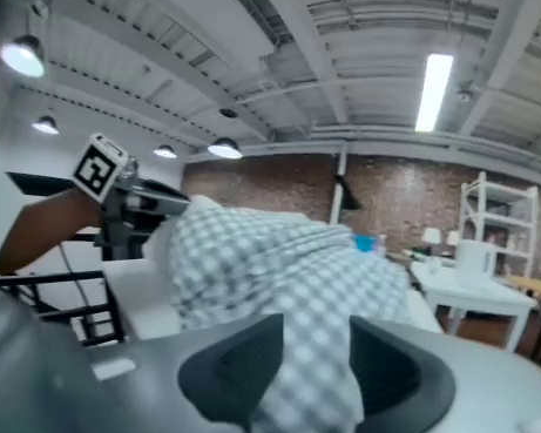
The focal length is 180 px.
**Question:** What's the spatial distance between the point at (x=207, y=176) and the point at (x=370, y=130)? (Unit: feet)
**Answer:** It comes to 15.4 feet.

**Question:** What depth would a depth sensor at the camera report for the point at (x=284, y=159)? (Unit: feet)
**Answer:** Estimated at 12.6 feet.

**Question:** Identify the one closer to the camera: the point at (x=207, y=176) or the point at (x=370, y=130).
**Answer:** The point at (x=370, y=130), I think.

**Question:** Depth estimate for the point at (x=416, y=95), please. (Unit: feet)
**Answer:** Roughly 5.4 feet.

**Question:** Seen from the camera, which is farther off, the point at (x=324, y=100) or the point at (x=364, y=243)?
**Answer:** The point at (x=324, y=100) is further.

**Question:** The point at (x=284, y=159) from the point at (x=364, y=243), distance? (Unit: feet)
**Answer:** My estimate is 10.4 feet.

**Question:** Estimate depth: the point at (x=434, y=212). (Unit: feet)
**Answer:** I'd say 6.6 feet.

